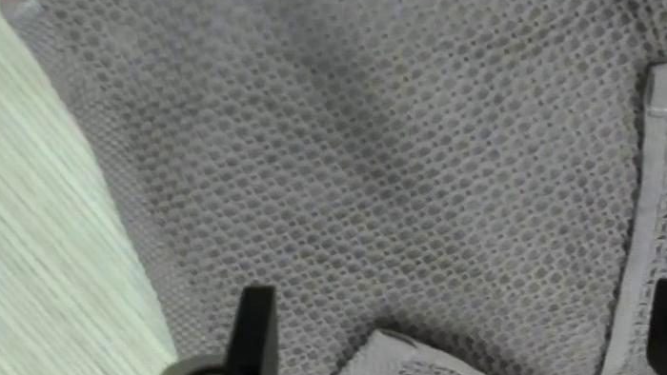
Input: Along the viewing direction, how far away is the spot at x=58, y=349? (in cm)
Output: It's roughly 28.7 centimetres from the lens.
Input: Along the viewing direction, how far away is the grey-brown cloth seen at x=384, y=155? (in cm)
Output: It's roughly 25.9 centimetres from the lens.
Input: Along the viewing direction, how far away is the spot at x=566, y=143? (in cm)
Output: It's roughly 26.0 centimetres from the lens.
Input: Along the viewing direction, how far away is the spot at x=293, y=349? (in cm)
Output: It's roughly 27.7 centimetres from the lens.
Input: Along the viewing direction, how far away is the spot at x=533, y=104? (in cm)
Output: It's roughly 25.7 centimetres from the lens.
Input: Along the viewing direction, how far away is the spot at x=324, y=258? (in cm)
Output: It's roughly 26.8 centimetres from the lens.
